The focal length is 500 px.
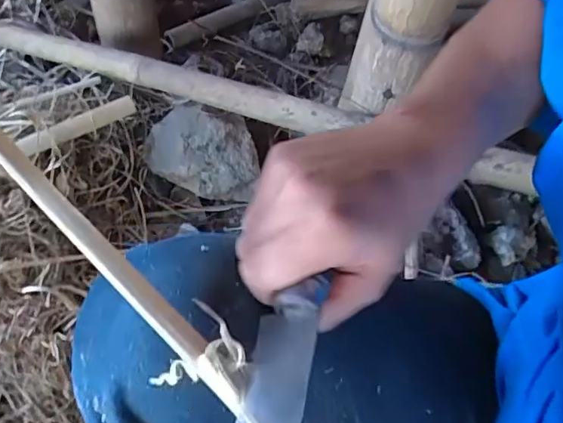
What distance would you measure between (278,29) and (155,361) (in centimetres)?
88.0

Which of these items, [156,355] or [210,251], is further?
[210,251]

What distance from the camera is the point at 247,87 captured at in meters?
0.62

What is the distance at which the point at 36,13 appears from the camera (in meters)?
0.80

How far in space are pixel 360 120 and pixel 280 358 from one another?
0.42m

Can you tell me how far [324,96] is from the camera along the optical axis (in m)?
0.95

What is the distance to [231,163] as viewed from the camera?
0.74 metres

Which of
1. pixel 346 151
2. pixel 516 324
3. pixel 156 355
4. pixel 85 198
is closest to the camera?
pixel 156 355

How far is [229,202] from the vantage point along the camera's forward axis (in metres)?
0.77

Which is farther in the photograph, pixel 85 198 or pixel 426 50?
pixel 85 198

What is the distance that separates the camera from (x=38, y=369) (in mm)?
583

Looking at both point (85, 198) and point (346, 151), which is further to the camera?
point (85, 198)

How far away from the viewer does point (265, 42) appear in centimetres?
98.4

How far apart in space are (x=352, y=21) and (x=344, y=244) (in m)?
0.92

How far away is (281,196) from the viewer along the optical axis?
9.52 inches

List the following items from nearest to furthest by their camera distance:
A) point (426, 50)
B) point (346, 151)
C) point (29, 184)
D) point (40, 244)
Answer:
point (29, 184) → point (346, 151) → point (426, 50) → point (40, 244)

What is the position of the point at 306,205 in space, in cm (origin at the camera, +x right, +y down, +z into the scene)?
(1.0, -0.3, 23.0)

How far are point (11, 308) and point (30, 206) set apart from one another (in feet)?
0.40

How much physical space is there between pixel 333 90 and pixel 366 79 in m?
0.38

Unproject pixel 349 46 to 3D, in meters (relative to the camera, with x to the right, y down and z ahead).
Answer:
(0.145, -0.356, 1.080)

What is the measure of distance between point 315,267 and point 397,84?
38.5 cm

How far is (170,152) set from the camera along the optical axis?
2.389ft

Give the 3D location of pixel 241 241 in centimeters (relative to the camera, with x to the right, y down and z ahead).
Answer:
(-2.2, 1.5, 26.5)
